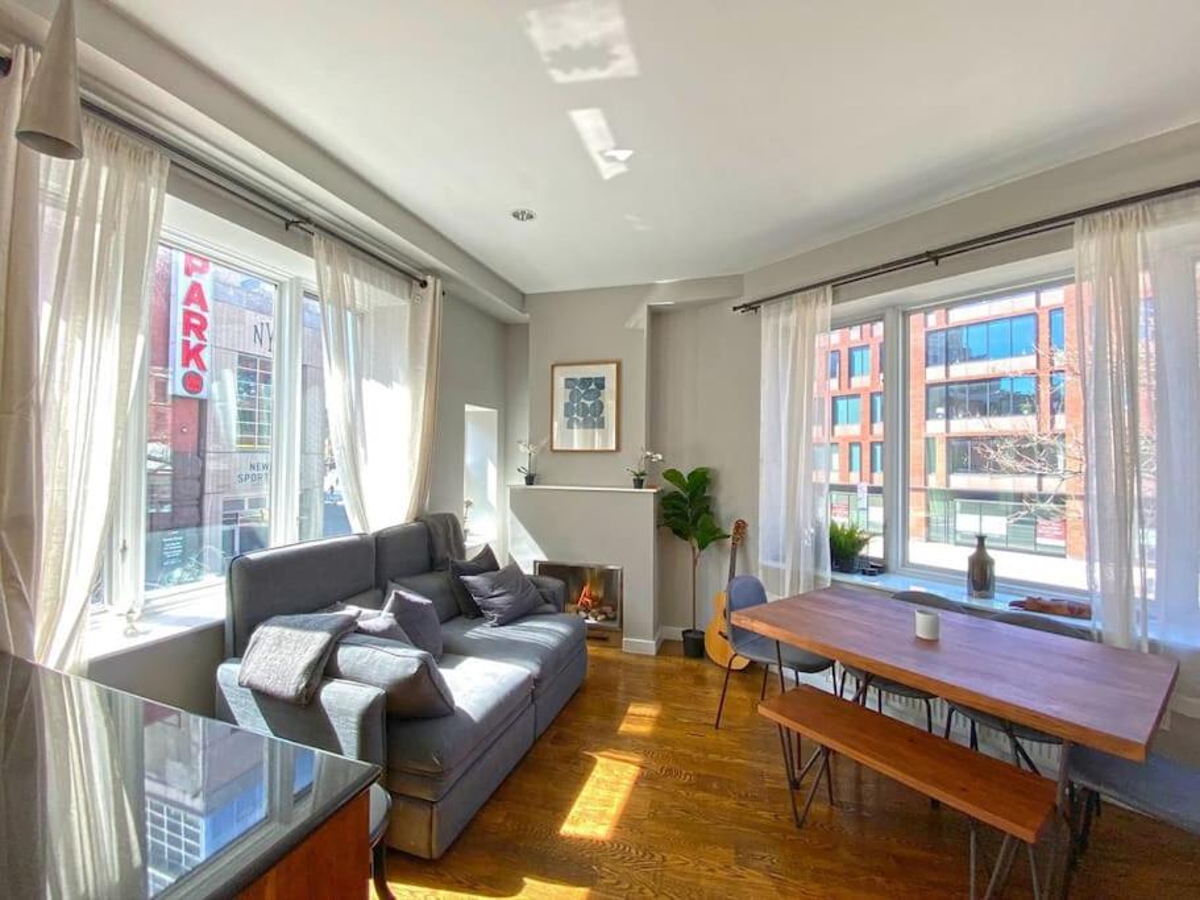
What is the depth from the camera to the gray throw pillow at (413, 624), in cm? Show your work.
Opposite edges: (388, 586), (443, 648)
Actual span across the line of sight: about 39.5 cm
Span in pixels = sqrt((443 - 388)^2 + (648 - 586)^2) = 83 px
Focal length: about 500 px
Distance from the camera = focal length * actual span / span in pixels = 500 * 39.5 / 83 = 238.0 cm
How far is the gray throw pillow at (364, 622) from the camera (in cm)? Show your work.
Opposite edges: (322, 610), (401, 628)
Actual span across the line of sight: about 34.2 cm
Span in pixels = sqrt((401 - 322)^2 + (628 - 610)^2) = 81 px
Distance from the camera = focal length * actual span / span in pixels = 500 * 34.2 / 81 = 211.1 cm
